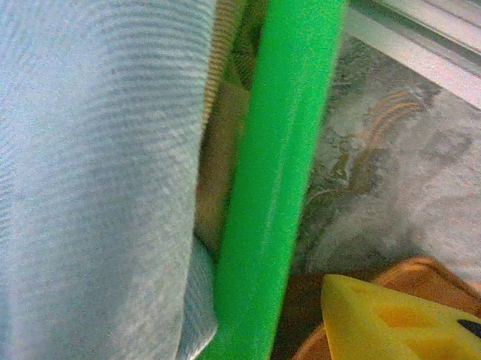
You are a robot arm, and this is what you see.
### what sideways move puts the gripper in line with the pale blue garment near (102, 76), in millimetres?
24 millimetres left.

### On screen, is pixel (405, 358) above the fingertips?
No.

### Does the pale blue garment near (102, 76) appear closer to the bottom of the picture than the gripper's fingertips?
No.

